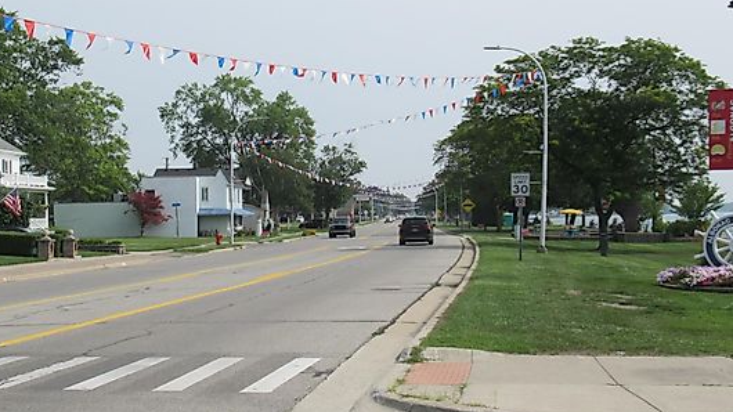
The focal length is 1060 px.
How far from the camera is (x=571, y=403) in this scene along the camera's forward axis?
963 cm

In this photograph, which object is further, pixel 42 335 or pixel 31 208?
pixel 31 208

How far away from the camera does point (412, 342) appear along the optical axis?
1426cm

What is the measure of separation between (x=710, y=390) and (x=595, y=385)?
1067 mm

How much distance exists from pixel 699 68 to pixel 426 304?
37861 mm

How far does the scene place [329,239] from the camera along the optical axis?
7200 centimetres

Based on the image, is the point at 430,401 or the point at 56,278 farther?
the point at 56,278

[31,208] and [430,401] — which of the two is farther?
[31,208]

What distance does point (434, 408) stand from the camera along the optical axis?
30.8ft

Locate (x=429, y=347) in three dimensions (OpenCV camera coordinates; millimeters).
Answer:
(786, 1776, 13399)

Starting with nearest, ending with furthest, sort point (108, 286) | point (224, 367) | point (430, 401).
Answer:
point (430, 401)
point (224, 367)
point (108, 286)

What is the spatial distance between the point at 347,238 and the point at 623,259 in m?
33.8

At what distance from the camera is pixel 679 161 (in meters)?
54.4

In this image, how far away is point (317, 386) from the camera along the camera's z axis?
36.3 feet

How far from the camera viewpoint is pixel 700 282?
23.4 meters

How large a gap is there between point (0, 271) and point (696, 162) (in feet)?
116

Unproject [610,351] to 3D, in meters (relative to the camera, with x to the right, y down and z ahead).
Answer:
(2.97, 1.77, 13.09)

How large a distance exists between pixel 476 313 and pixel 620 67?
39.5m

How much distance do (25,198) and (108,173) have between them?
13.4 meters

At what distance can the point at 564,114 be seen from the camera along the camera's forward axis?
5467 centimetres

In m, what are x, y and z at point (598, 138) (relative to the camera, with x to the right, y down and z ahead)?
(11.75, -3.42, 54.10)

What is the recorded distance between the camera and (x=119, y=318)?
18.5 metres

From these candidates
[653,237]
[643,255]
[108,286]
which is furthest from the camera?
[653,237]
